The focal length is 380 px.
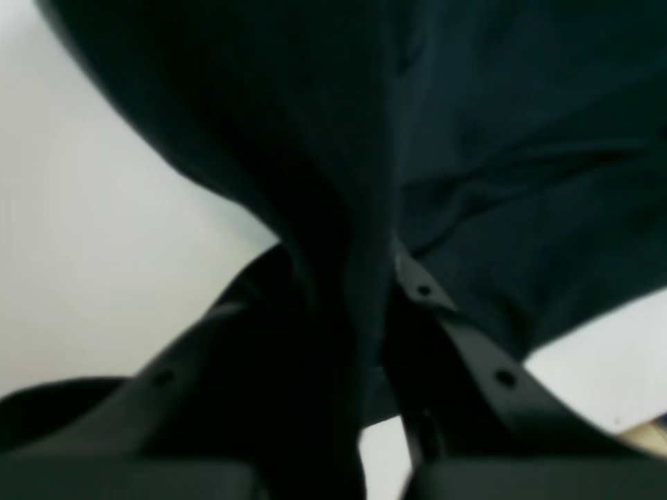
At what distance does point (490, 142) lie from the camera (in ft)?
0.54

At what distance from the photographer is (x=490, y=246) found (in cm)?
17.6

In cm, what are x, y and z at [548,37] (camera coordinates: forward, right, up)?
(15.6, 9.0, 8.9)

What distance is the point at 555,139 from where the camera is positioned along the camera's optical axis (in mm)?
166

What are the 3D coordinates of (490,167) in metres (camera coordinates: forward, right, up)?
(0.167, 0.070, 0.037)

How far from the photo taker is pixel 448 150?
0.529 feet

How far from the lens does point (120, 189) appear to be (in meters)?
0.18

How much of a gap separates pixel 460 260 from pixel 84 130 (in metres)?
0.19

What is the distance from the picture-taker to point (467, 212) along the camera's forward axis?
0.17 metres

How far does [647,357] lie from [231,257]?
239 millimetres

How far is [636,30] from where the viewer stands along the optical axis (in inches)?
6.14

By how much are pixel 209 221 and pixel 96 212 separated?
5.5 centimetres

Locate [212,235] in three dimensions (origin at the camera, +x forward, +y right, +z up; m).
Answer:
(0.188, -0.060, 0.007)

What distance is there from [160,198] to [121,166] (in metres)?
0.02

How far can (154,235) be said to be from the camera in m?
0.19

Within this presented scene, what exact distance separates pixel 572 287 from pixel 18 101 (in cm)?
27.3

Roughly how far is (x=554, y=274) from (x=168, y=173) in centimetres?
19.0

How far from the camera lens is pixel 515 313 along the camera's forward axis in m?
0.18
